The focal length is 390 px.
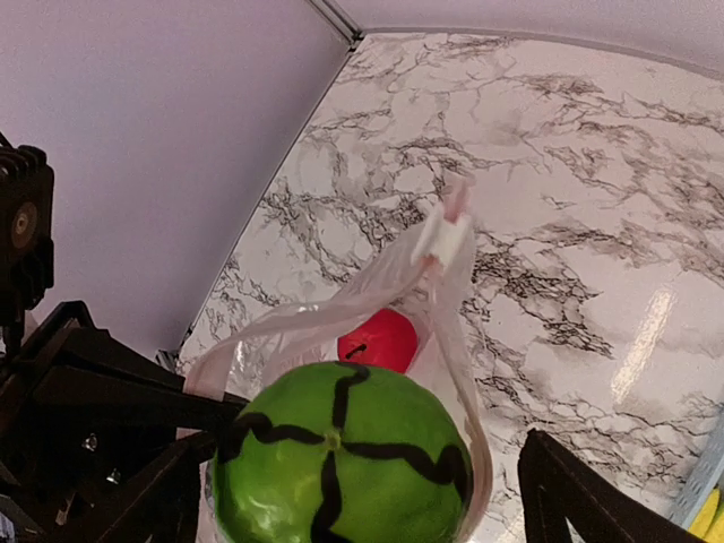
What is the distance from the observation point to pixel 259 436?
94 mm

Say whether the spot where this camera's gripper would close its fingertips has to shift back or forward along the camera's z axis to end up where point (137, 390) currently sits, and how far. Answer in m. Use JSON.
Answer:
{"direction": "forward", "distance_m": 0.024}

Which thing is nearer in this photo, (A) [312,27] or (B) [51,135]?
(B) [51,135]

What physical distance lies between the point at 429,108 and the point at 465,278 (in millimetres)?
241

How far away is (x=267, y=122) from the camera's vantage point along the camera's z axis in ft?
2.14

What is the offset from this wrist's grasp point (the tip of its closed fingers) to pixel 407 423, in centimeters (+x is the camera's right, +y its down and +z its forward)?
(1.3, -1.1, 0.3)

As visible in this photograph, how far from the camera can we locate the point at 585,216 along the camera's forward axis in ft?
1.05

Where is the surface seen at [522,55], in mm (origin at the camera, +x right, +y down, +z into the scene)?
(213, -267, 410)

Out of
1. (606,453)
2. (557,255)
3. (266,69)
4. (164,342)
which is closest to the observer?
(606,453)

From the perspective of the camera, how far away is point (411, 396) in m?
0.10

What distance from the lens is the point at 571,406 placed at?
27.9cm

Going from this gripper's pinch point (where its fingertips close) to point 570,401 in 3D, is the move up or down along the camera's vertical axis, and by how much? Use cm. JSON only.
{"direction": "down", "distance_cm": 6.0}

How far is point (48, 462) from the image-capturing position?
0.319ft

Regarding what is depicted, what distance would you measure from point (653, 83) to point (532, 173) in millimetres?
183

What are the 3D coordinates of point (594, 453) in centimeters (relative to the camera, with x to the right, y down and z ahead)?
(19.8, 15.1, 25.3)

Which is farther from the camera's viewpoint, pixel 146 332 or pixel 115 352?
pixel 146 332

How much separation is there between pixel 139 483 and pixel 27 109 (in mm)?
595

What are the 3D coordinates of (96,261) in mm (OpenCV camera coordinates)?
(-414, -10, 540)

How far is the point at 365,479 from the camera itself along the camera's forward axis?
8.6 cm

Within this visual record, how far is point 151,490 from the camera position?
68 millimetres

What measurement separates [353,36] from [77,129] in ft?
1.71

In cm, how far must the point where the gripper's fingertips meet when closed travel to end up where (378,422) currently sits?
1.3

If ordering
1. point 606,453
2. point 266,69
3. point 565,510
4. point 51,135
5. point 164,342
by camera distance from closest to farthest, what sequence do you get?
point 565,510 < point 606,453 < point 51,135 < point 266,69 < point 164,342

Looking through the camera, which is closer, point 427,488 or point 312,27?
point 427,488

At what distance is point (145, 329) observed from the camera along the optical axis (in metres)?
0.64

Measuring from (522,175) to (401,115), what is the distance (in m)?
0.20

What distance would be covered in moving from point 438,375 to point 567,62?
38.4 centimetres
